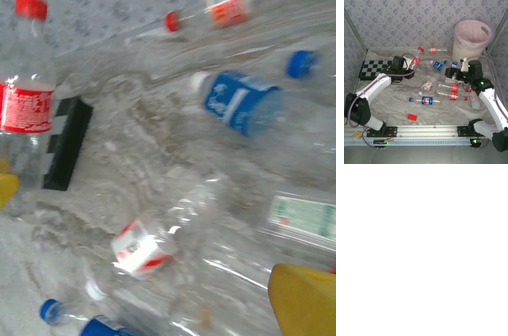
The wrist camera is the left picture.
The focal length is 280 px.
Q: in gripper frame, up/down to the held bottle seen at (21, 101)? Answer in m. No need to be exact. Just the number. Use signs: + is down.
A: -0.02
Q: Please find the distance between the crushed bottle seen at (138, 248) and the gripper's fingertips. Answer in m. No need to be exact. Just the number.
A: 0.23
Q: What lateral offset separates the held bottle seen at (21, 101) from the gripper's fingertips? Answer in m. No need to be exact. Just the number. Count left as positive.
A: 0.11
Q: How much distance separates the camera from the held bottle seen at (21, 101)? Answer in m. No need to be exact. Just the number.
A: 0.28
